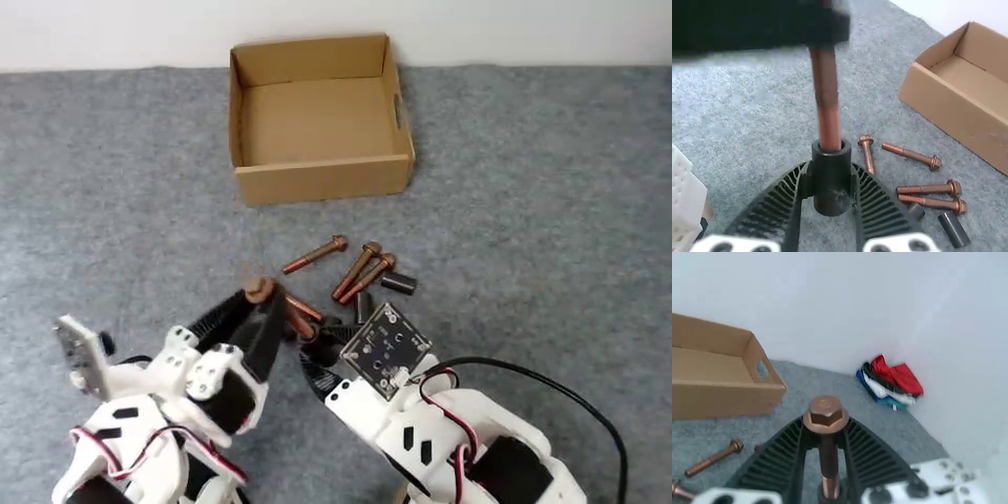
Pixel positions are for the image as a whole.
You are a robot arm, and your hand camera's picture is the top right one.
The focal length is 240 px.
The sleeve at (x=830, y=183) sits 12.0 centimetres from the camera.
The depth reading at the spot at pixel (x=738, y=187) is 26.1 centimetres.
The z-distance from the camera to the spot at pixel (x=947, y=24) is 48.9 centimetres.
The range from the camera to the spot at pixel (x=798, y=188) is 10.8 centimetres.
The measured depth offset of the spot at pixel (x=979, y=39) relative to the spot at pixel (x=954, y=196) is 13.5 centimetres.
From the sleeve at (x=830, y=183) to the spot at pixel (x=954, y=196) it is 21.2 centimetres.
